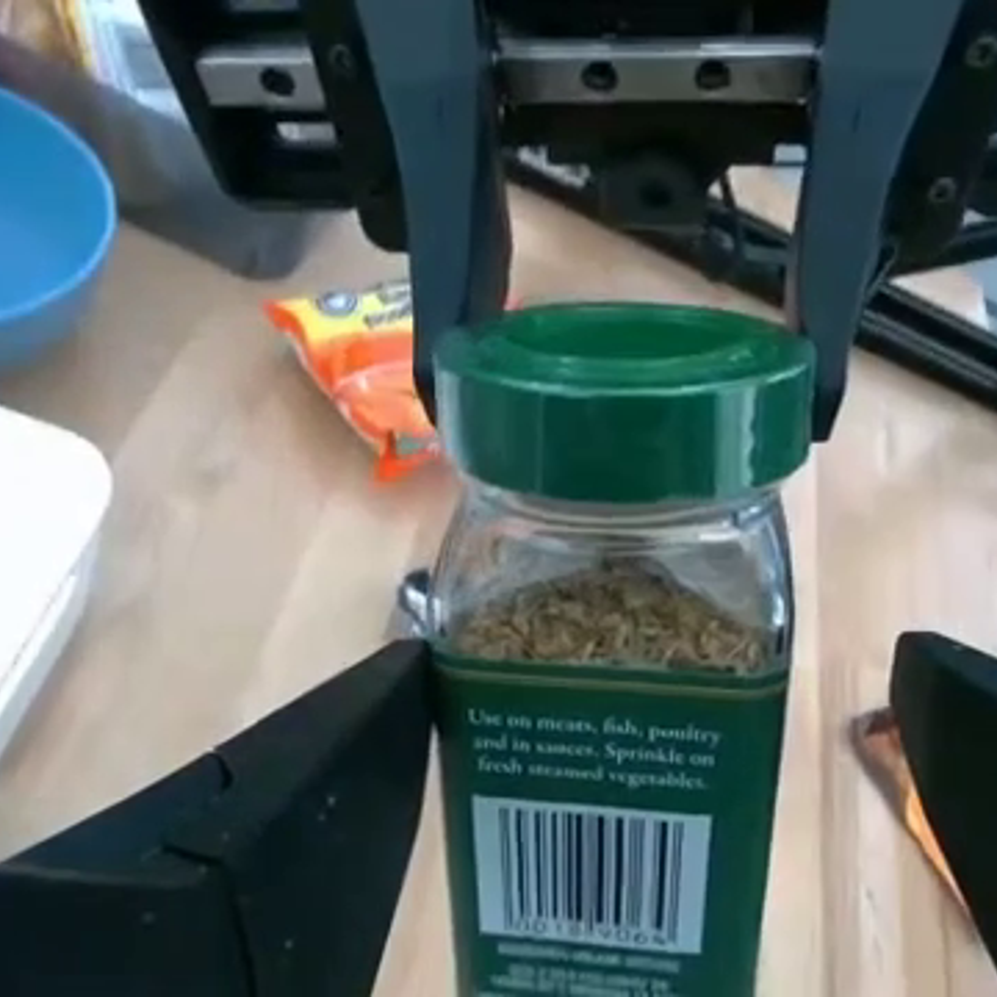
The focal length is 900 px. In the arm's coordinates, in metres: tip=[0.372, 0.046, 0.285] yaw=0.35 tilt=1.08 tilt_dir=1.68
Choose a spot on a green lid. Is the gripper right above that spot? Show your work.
Green lid: at (624, 402)
Going straight down, the gripper lands at: (657, 665)
Gap right in the image ≈ -0.020 m
Gap up in the image ≈ 0.006 m
Image right, in the arm's axes = (cos(yaw), sin(yaw)) = (cos(0.35), sin(0.35)) = (0.939, 0.343)
Image up, in the arm's axes = (-sin(yaw), cos(yaw)) = (-0.343, 0.939)
Move = gap right × image right + gap up × image up = -0.020 × (0.939, 0.343) + 0.006 × (-0.343, 0.939) = (-0.021, -0.001) m
Target = tip + move = (0.372, 0.046) + (-0.021, -0.001) = (0.351, 0.045) m
Distance to move = √((-0.021)² + (-0.001)²) = 0.021 m
Lined up (within 0.02 m)? 0.021 ≥ 0.02, so no
